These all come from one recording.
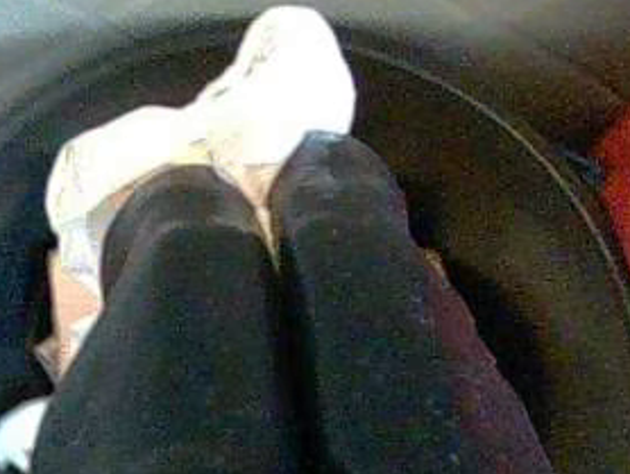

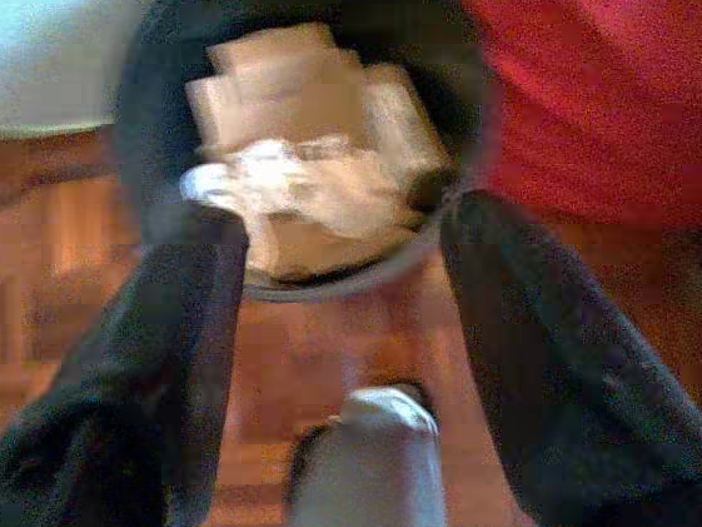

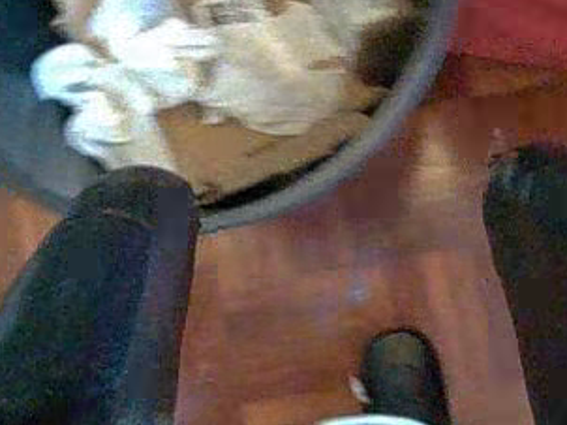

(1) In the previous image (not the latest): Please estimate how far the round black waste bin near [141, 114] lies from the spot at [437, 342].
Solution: 0.414m
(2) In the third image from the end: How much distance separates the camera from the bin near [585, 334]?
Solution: 0.371m
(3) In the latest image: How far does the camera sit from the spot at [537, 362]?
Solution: 0.085m
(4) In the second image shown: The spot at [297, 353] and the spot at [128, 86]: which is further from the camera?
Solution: the spot at [297, 353]
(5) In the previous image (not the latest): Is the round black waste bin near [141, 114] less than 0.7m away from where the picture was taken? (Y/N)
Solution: Y
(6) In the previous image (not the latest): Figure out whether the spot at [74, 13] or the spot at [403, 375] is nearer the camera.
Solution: the spot at [74, 13]
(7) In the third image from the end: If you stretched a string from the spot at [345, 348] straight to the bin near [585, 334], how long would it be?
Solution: 0.327m
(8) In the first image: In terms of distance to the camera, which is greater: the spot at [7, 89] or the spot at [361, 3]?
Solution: the spot at [7, 89]
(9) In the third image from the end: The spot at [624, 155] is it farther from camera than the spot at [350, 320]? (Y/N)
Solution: Y
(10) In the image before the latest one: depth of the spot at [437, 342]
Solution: 0.626m
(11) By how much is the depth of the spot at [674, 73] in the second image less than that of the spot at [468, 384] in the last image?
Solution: 0.327m
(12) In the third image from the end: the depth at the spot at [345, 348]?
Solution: 0.062m
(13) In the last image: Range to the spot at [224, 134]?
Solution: 0.516m
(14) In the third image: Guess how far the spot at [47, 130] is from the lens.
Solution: 0.499m
